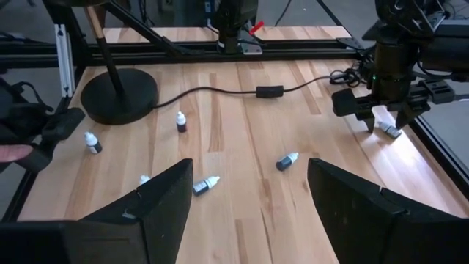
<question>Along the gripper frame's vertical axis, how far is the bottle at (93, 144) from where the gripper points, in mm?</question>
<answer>Move 110 millimeters down.</answer>
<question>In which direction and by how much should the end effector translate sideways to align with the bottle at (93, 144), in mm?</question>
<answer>253 millimeters to the left, more or less.</answer>
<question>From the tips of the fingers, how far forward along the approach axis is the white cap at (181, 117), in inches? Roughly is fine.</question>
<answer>13 inches forward.</answer>
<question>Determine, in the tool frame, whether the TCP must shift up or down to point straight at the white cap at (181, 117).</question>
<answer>You'd move down.</answer>
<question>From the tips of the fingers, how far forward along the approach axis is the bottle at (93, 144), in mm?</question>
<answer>278 millimeters or so.</answer>
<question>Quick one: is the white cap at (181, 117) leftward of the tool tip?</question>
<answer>Yes.</answer>
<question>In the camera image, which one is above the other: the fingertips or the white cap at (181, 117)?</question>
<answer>The white cap at (181, 117) appears above the fingertips in the camera image.</answer>
